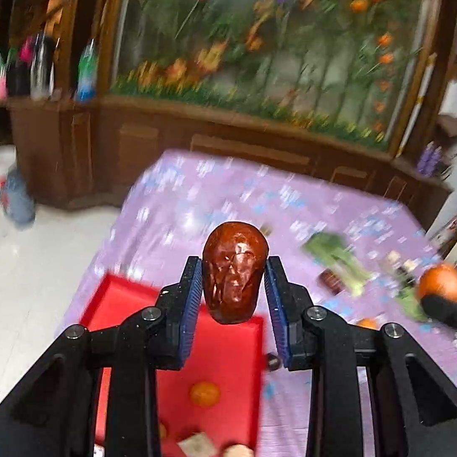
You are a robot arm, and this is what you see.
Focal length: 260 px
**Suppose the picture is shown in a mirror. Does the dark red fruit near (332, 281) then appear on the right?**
no

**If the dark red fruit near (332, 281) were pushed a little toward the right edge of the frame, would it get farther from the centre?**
yes

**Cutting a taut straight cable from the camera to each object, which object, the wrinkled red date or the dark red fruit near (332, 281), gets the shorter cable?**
the wrinkled red date

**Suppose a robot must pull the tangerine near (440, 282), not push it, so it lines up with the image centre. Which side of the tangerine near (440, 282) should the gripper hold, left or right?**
left

